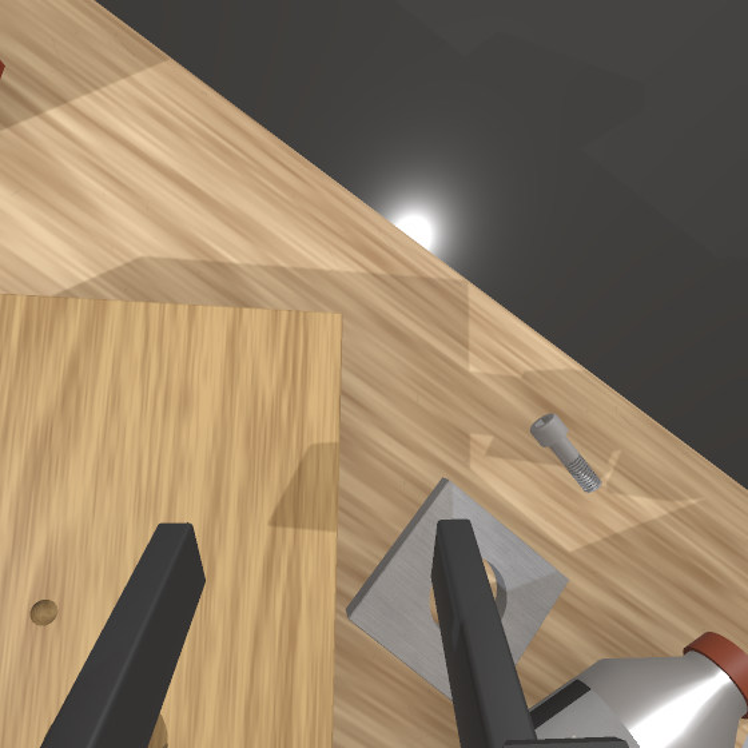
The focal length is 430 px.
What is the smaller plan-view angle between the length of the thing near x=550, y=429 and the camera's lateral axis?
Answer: about 51°
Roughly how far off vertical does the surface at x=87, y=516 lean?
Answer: about 90°
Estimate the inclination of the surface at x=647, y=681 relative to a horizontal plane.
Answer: about 74°
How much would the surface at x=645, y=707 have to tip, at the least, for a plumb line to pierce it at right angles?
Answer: about 57°
